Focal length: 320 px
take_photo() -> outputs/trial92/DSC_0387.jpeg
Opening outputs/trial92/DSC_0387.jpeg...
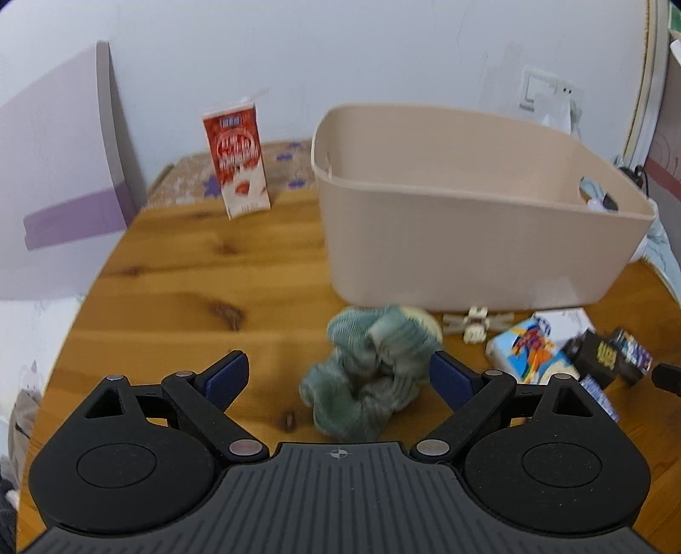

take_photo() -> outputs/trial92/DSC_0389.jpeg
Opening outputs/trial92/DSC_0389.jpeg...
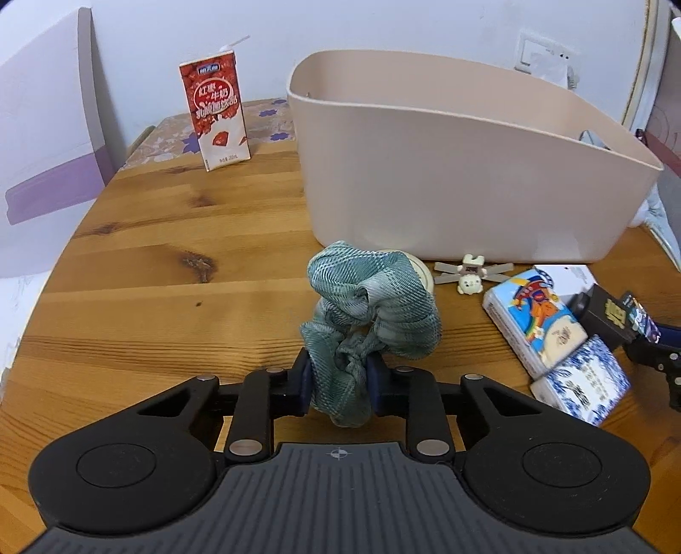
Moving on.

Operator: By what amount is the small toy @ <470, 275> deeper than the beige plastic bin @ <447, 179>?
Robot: 1.9 inches.
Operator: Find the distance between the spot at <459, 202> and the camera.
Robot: 6.7 inches.
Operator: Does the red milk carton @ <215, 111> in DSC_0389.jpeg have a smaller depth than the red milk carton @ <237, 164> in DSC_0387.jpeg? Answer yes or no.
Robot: Yes.
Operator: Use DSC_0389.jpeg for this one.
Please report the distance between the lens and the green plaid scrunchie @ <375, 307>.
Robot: 4.9 inches.
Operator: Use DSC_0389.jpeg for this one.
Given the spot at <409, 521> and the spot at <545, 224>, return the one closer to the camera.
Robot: The spot at <409, 521>.
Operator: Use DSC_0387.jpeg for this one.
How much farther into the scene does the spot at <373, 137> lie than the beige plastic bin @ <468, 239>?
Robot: 5.7 inches.
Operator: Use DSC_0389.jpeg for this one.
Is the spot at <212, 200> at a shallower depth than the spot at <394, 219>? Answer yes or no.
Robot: No.
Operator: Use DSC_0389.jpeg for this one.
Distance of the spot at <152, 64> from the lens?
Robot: 15.5 inches.
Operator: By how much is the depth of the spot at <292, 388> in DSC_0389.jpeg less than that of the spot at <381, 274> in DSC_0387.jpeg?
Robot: 4.4 inches.
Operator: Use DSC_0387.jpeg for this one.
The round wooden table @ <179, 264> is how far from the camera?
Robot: 12.1 inches.
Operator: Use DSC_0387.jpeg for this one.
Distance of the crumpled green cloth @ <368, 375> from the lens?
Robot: 7.2 inches.
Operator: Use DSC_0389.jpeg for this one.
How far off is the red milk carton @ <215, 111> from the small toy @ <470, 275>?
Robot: 11.3 inches.
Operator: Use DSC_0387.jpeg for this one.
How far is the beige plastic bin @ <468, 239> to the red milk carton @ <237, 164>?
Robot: 10.2 inches.
